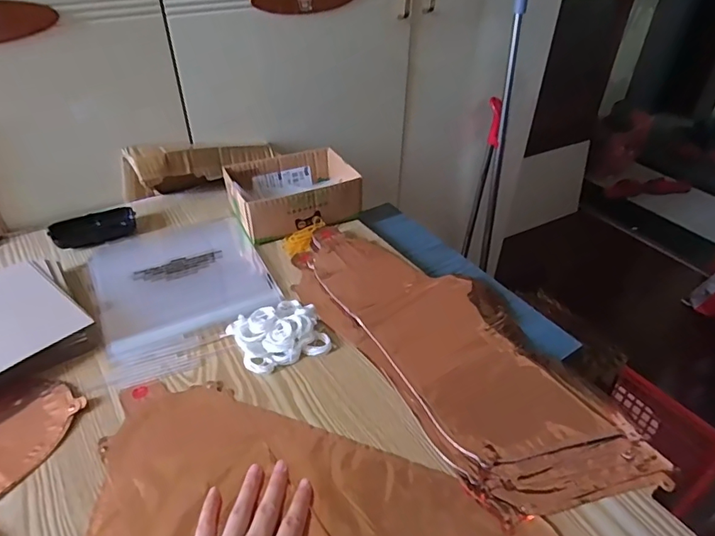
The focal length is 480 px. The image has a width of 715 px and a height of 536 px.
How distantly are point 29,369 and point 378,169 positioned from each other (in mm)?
772

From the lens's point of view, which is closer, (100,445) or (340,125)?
(100,445)

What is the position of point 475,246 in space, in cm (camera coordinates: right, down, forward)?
(34.0, -6.2, 137.1)

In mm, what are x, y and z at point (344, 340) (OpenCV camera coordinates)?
(-15, 85, 565)

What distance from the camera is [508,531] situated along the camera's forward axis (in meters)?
0.40

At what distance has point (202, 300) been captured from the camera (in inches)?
24.42

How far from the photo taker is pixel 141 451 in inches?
17.96

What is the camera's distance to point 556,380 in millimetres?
534

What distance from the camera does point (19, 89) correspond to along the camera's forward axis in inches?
25.68

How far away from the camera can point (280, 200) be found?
688 millimetres

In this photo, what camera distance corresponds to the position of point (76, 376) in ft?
1.72

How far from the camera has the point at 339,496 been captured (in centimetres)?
42.5

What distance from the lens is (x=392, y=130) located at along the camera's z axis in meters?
1.06

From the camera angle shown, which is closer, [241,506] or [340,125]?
[241,506]

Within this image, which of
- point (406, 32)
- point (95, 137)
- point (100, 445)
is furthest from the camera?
point (406, 32)

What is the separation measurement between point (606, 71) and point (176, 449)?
2.49 meters

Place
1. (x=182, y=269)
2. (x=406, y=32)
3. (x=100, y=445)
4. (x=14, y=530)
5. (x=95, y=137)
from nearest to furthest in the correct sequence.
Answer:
(x=14, y=530) → (x=100, y=445) → (x=182, y=269) → (x=95, y=137) → (x=406, y=32)

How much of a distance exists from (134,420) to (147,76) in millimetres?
523

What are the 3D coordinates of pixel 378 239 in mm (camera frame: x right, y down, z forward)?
(32, -44, 727)

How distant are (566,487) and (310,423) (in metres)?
0.24

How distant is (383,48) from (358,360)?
0.67m

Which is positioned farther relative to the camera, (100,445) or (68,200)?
(68,200)

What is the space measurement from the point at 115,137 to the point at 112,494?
539 millimetres
